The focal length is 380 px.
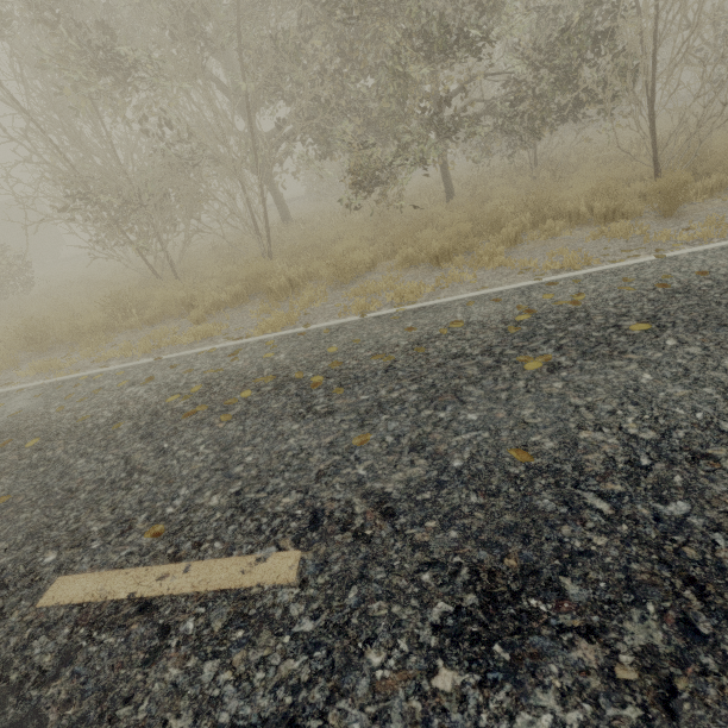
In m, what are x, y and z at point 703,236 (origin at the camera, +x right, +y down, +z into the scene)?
(4.48, -1.69, 4.95)

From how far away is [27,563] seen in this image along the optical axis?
7.97ft

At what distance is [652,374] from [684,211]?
5.72 meters

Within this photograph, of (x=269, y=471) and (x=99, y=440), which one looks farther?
(x=99, y=440)

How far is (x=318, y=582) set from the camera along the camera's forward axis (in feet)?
6.04

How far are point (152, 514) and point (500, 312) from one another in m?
3.62

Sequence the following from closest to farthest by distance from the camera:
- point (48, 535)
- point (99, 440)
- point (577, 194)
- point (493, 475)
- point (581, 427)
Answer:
point (493, 475)
point (581, 427)
point (48, 535)
point (99, 440)
point (577, 194)

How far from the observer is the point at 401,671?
145 cm

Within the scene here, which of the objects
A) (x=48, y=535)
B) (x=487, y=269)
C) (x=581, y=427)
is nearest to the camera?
(x=581, y=427)

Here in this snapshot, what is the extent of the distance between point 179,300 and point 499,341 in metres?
7.06

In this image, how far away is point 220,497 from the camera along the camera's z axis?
2526mm

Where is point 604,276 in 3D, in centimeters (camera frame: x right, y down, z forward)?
(278, -101, 434)

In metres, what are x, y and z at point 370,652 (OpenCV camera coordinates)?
(0.03, 1.15, 1.53)

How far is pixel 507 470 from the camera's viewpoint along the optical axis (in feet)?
7.05

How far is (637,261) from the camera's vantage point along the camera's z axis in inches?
180

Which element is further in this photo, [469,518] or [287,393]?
[287,393]

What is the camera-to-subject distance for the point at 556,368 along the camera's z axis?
9.49 ft

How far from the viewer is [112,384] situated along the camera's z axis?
197 inches

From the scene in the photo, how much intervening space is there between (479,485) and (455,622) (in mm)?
719

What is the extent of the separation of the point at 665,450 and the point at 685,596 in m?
0.81

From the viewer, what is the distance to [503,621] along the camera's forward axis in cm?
151

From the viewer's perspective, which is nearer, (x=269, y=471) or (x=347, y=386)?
(x=269, y=471)

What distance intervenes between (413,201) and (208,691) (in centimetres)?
1350
